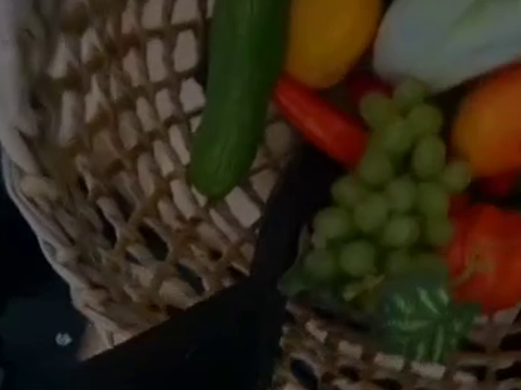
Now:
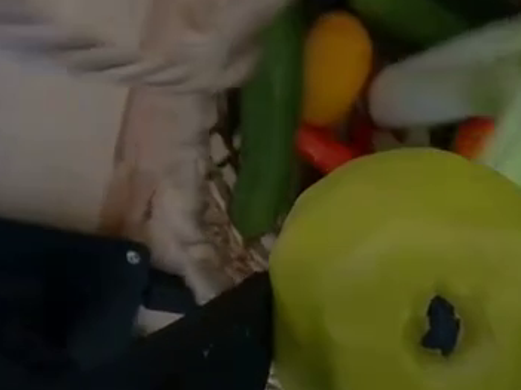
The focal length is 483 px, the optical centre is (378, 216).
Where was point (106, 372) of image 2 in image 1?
on the gripper
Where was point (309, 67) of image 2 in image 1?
[300, 13]
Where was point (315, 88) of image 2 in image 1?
[304, 38]
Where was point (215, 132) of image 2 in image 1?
[190, 76]
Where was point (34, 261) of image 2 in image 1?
hidden
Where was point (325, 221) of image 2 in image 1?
moved
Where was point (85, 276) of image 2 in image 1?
hidden
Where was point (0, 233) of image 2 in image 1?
out of view
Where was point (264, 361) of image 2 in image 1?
on the gripper
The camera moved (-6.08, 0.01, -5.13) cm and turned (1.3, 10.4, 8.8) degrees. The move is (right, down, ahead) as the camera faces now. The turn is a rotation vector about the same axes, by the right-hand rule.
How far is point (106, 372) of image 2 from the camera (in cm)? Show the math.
Same point in image 1: it moves with the camera, so can't triangulate
Depth ≈ 6.2 cm
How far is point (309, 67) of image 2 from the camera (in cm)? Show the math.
Same point in image 1: (300, 13)
Lens distortion: small
Without the rotation = (300, 13) rotated by (-1.3, -10.4, -8.8) degrees = (176, 37)
Shift in x = 176 − 309 = -133 px
Pixels from centre = 176 − 378 = -202 px
Depth = (focal length × move right − pixels from centre × move ahead) / shift = (483 × (-6.08) − (-202) × (-5.13)) / (-133) = (-2936.64 − 1036.26) / (-133) = -3972.9 / (-133) = 29.9 cm
